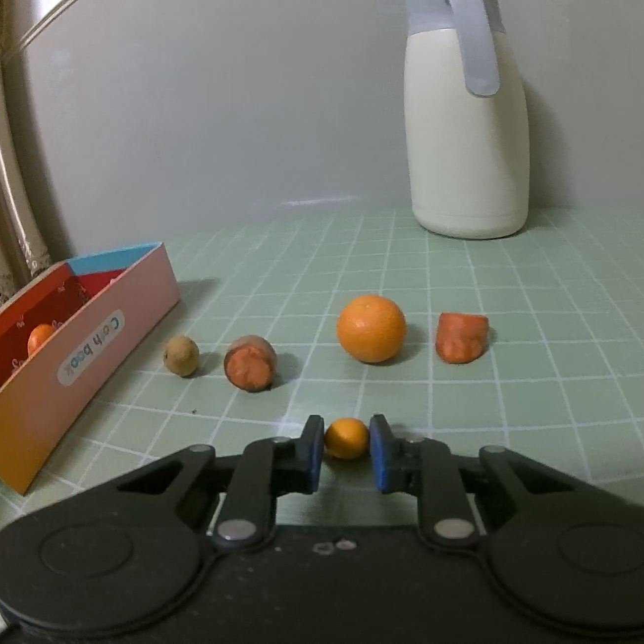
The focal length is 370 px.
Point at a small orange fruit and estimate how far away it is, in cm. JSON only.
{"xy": [370, 327], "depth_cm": 19.6}
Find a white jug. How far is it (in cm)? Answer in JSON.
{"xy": [467, 122], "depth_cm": 27.0}
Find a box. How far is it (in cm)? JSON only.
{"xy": [101, 302], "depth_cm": 22.5}
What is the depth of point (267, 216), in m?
0.51
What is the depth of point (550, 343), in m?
0.20
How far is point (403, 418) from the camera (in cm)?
17.7
